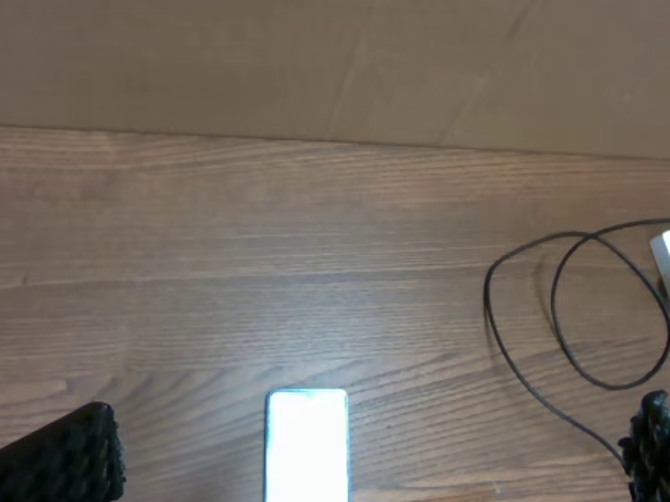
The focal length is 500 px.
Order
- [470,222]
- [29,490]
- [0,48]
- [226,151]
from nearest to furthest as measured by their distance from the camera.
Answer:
[29,490]
[0,48]
[226,151]
[470,222]

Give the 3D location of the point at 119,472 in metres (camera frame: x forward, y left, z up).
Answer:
(0.098, 0.042, -0.043)

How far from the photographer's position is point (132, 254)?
1.610ft

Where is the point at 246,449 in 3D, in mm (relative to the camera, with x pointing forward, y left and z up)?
(449, 79, -179)

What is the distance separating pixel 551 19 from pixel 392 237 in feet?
0.87

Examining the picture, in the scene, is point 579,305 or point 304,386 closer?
point 304,386

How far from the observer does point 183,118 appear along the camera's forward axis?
527mm

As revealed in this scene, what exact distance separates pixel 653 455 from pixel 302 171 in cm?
50.8

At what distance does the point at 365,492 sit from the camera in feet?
1.50

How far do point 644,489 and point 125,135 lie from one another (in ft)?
1.82

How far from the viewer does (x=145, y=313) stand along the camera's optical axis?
0.47 m

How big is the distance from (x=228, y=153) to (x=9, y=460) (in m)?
0.51

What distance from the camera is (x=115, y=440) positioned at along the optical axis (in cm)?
9.4

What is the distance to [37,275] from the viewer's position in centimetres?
46.6

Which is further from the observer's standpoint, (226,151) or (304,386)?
(226,151)

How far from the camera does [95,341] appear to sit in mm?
456

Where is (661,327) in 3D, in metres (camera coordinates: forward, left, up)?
(0.598, -0.411, -0.096)

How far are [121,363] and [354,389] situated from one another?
0.22 metres

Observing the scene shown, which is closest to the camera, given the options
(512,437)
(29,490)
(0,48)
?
(29,490)

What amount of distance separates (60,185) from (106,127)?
77 millimetres

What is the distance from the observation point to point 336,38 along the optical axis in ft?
1.47

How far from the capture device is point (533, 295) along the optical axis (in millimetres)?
573
